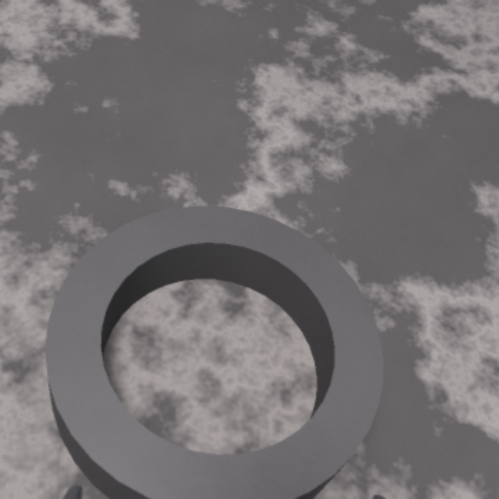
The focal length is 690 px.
Aligning the claw with the roll of tape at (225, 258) in the gripper frame takes 4 mm left and 12 mm up.
Getting the TCP in line with the surface at (331, 226) takes 39 mm right and 10 mm up.
The distance separating the surface at (226, 476) from the fingertips is 45 mm.
